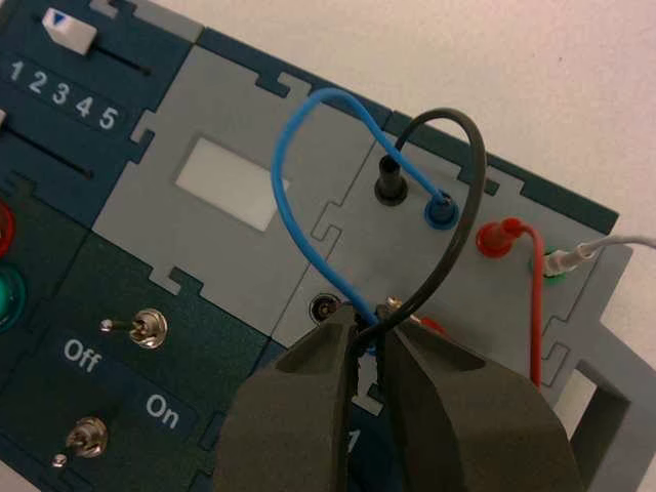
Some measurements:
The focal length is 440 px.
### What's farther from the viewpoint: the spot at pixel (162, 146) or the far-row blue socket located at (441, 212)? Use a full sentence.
Of the spot at pixel (162, 146) and the far-row blue socket located at (441, 212), the one farther from the camera is the spot at pixel (162, 146).

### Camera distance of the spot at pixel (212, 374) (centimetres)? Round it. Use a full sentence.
From the viewpoint of this photo, the spot at pixel (212, 374) is 19 cm away.

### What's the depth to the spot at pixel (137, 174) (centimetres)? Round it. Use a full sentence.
From the lens, the spot at pixel (137, 174) is about 20 cm away.

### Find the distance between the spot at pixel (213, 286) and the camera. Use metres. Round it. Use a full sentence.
Seen from the camera, the spot at pixel (213, 286) lies at a depth of 0.19 m.

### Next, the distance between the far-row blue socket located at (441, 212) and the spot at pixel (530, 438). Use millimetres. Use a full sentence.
Taking depth into account, the far-row blue socket located at (441, 212) and the spot at pixel (530, 438) are 113 mm apart.

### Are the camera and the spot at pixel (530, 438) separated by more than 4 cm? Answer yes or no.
yes

